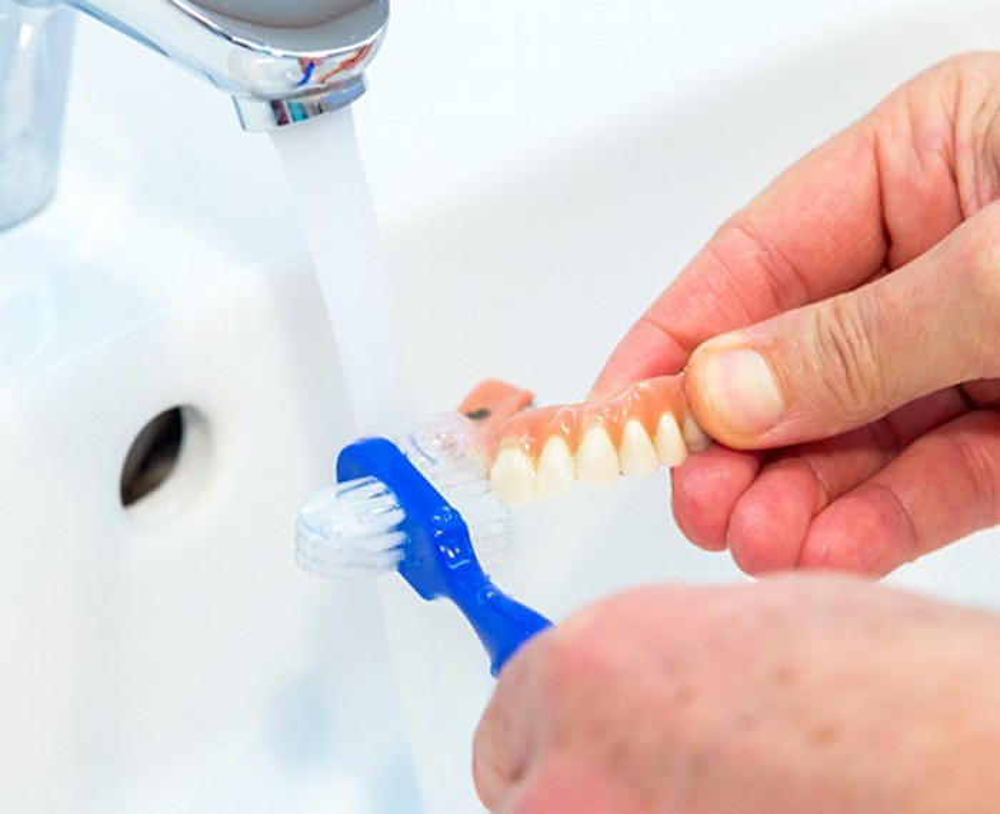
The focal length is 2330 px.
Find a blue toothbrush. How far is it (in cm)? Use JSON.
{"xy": [416, 530], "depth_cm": 42.3}
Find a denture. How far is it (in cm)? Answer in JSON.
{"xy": [579, 437], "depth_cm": 44.2}
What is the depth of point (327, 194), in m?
0.424
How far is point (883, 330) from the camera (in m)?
0.422
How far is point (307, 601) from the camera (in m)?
0.515
